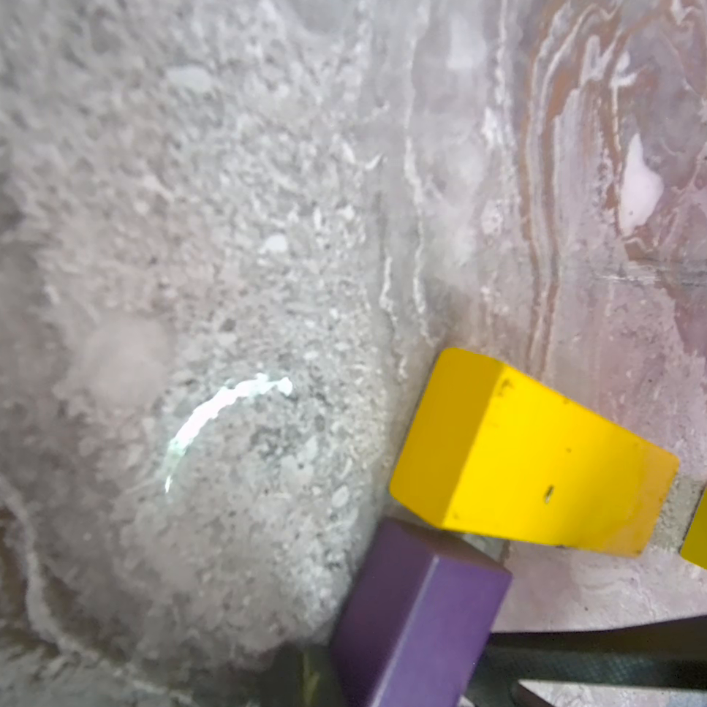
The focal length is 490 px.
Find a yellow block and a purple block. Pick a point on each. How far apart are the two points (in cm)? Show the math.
Yellow block: pixel (515, 464), depth ~ 9.3 cm
Purple block: pixel (427, 592), depth ~ 8.9 cm
Difference in the image plane ~ 2.8 cm
Depth difference = 9.3 - 8.9 = 0.4 cm
Total distance = sqrt(difference in the image plane**2 + depth difference**2) = sqrt(2.8**2 + 0.4**2) = 2.8 cm
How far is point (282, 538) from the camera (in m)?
0.088
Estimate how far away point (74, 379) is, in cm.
6.3
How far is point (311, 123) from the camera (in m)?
0.072
